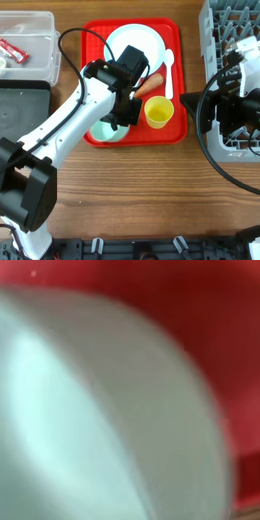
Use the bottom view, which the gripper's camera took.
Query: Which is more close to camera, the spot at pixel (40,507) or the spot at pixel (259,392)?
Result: The spot at pixel (40,507)
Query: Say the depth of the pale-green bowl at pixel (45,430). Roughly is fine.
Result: 16 cm
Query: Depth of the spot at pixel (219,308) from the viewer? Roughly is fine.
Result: 17 cm
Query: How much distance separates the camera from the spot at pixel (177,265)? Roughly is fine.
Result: 16 cm
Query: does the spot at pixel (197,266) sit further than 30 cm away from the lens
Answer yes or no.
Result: No
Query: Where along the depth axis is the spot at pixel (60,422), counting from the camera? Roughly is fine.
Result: 16 cm
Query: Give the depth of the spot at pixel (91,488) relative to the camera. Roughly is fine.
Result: 15 cm
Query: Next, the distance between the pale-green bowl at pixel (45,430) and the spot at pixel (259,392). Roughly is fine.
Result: 8 cm
